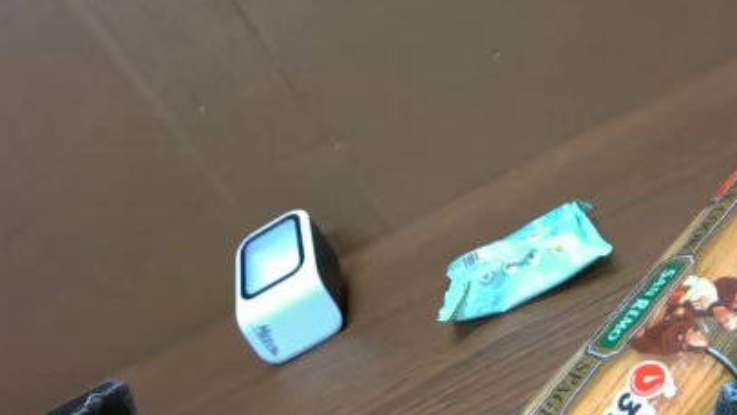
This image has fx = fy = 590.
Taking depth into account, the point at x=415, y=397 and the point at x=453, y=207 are 267mm apart.
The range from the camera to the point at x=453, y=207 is 634mm.
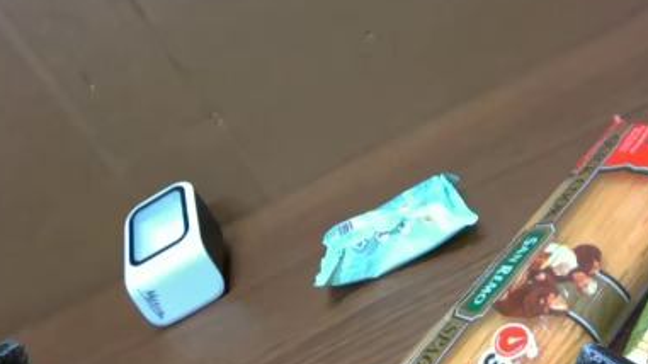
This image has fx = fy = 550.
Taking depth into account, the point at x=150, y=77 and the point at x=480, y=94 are 373mm apart.
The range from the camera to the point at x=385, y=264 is 432mm.
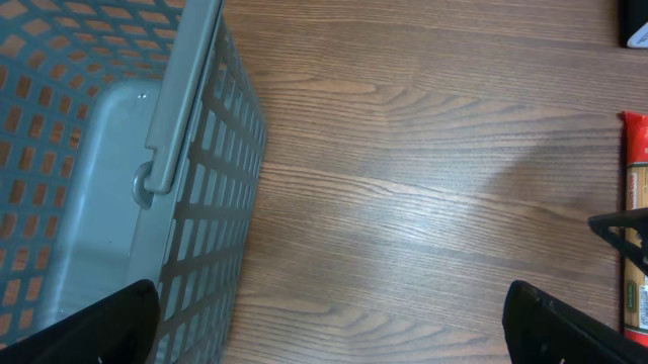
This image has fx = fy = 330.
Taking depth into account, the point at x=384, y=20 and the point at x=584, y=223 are 355mm apart.
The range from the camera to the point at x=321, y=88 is 433mm.
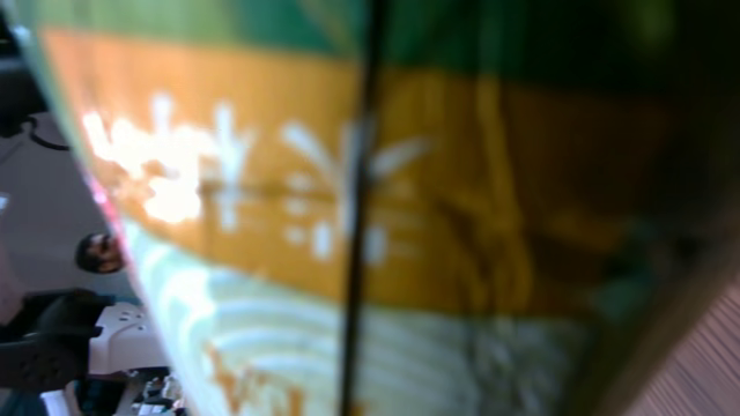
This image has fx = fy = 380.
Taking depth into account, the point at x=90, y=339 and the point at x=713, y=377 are 530mm apart.
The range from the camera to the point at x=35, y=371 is 378mm.
